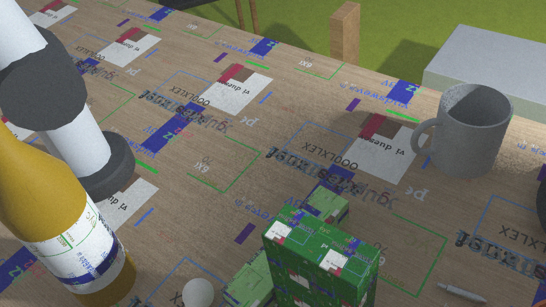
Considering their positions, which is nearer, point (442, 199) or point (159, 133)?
point (442, 199)

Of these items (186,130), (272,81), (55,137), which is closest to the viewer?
(55,137)

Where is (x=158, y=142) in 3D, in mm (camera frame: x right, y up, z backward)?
(-183, 17, -720)

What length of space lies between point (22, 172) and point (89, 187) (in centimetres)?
24.1

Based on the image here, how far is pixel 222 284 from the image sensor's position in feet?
1.77

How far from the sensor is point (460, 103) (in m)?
0.61

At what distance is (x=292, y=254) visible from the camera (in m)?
0.37

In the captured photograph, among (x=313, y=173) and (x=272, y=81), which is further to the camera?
(x=272, y=81)

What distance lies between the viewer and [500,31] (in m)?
2.35

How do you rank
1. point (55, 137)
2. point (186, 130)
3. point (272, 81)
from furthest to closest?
point (272, 81), point (186, 130), point (55, 137)

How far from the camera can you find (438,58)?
5.603 ft

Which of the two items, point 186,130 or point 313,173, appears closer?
point 313,173

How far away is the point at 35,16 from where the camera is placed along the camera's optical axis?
106.1cm

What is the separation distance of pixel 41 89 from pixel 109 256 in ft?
0.67

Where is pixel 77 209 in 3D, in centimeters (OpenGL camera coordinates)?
(-18.9, -5.4, -43.7)

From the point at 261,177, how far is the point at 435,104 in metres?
0.30

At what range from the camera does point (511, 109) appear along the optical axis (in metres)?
0.55

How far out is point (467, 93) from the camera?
1.970 feet

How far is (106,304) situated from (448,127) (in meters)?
0.47

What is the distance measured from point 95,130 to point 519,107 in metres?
1.44

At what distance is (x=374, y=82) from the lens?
759 mm

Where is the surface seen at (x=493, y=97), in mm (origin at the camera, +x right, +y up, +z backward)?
(286, 73, -584)

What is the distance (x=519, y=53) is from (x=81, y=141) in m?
1.63
